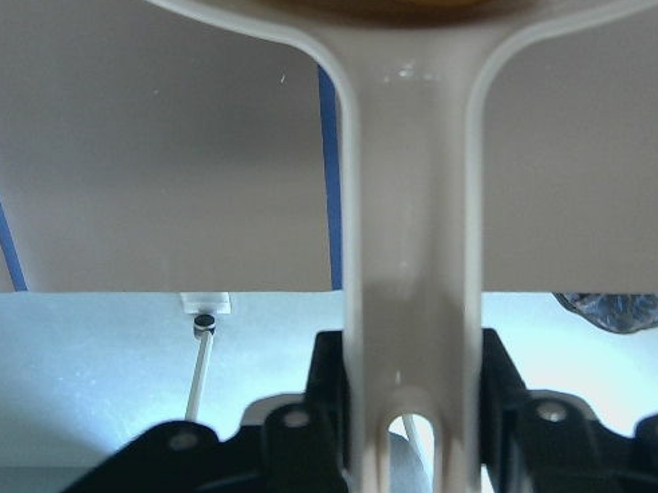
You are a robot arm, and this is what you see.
(1) The surface at [292, 383] and the beige dustpan seen at [413, 231]: which of them is farther from the lens?
Solution: surface at [292, 383]
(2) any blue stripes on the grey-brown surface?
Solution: yes
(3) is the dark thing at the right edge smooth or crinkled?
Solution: crinkled
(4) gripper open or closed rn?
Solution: closed on a handle
